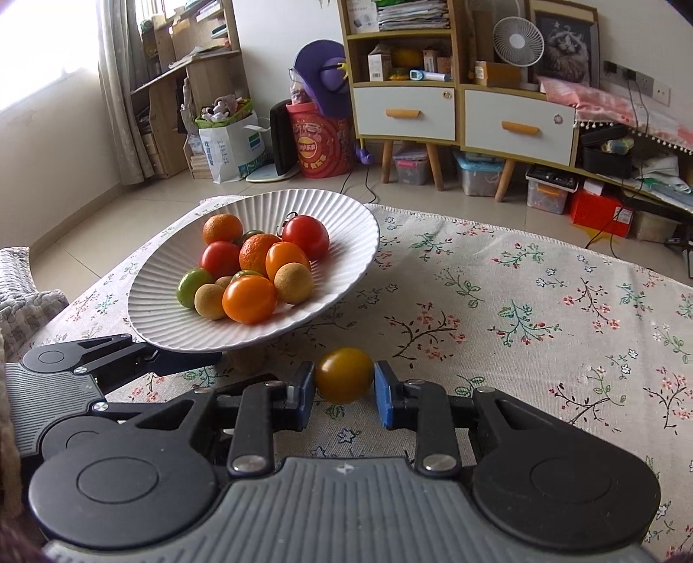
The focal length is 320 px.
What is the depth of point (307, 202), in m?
0.301
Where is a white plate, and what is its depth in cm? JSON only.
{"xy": [165, 277], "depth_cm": 25.2}
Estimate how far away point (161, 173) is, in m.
1.810
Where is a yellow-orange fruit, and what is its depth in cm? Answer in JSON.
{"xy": [344, 375], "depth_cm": 13.8}
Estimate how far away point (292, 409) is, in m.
0.095
